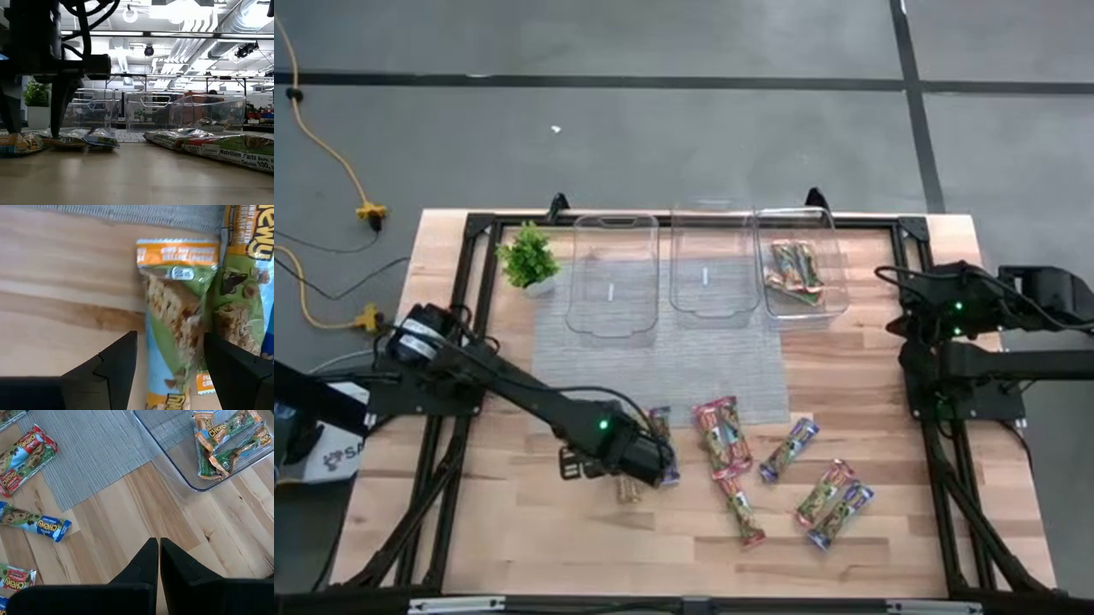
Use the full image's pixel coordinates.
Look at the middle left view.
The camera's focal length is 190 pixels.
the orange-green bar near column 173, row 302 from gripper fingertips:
2.9 centimeters
